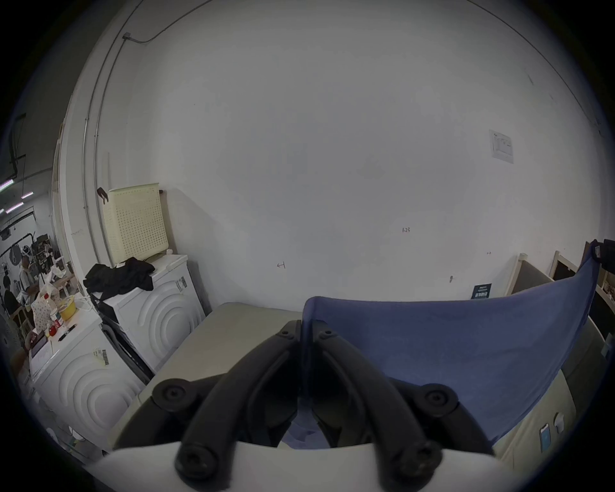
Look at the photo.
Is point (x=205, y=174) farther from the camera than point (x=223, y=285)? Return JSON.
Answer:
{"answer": false}
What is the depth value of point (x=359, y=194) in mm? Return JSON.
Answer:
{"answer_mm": 780}
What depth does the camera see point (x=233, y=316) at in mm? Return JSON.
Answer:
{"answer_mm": 927}
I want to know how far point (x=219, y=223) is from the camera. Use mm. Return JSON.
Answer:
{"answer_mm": 959}
